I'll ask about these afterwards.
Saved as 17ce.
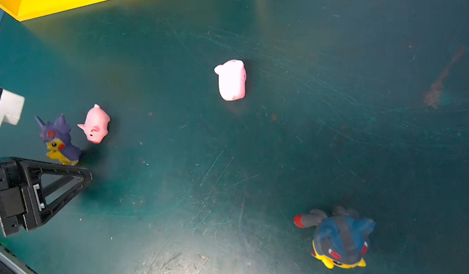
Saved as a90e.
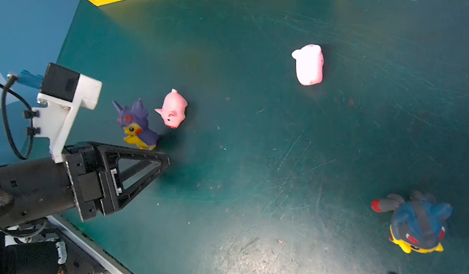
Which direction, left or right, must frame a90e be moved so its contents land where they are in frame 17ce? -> left
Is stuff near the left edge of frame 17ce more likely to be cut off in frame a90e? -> no
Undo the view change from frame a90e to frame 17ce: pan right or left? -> left
